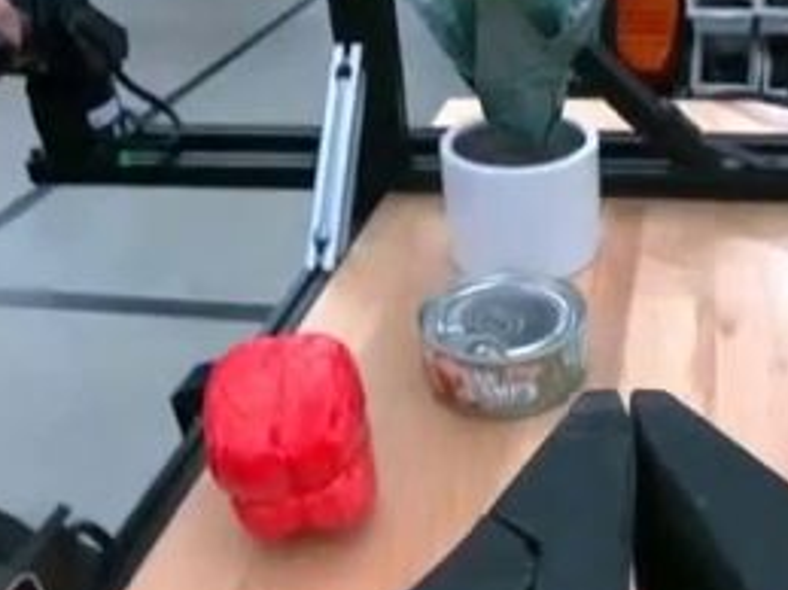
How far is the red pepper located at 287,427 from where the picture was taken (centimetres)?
38.3 cm
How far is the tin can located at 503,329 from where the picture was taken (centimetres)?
47.2 cm
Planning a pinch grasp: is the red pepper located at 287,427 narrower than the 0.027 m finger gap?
no
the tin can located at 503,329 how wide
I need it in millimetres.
77 mm
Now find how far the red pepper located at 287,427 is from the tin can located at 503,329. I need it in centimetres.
12.5 cm
